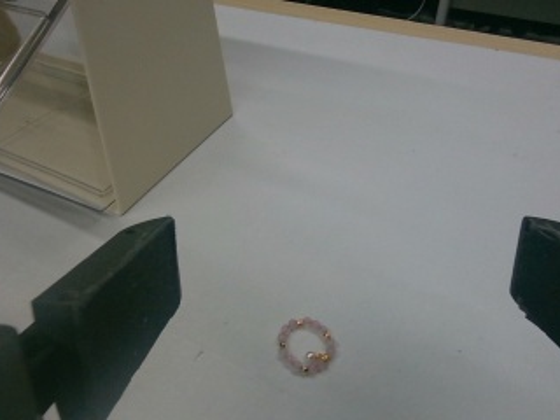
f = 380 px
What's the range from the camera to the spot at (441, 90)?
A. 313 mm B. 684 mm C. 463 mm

A

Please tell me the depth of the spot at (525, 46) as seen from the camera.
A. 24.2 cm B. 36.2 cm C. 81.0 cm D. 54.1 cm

B

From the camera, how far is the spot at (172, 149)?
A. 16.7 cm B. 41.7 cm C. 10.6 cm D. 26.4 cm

D

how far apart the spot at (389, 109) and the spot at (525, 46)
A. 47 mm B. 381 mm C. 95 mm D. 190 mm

D

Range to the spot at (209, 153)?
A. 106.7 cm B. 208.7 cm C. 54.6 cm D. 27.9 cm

D

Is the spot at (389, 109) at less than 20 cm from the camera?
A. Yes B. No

B

